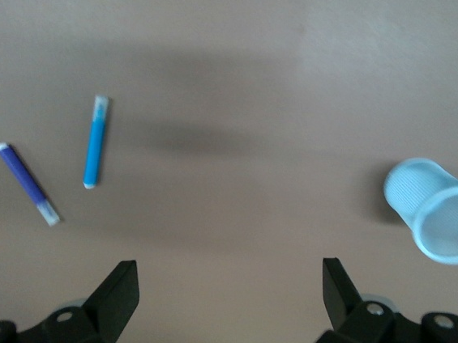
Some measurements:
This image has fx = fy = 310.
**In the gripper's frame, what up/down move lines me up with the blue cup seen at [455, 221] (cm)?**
Move the gripper 5.0 centimeters down.

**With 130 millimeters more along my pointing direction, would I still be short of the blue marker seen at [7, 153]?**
yes

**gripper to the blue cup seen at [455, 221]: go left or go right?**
I'd say right.

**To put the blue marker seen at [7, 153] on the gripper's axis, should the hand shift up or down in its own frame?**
Move the gripper up.

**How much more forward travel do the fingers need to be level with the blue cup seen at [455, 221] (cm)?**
20.3 centimeters or so.

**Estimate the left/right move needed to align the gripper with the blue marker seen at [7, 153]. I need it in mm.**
From here, 325 millimeters to the left.

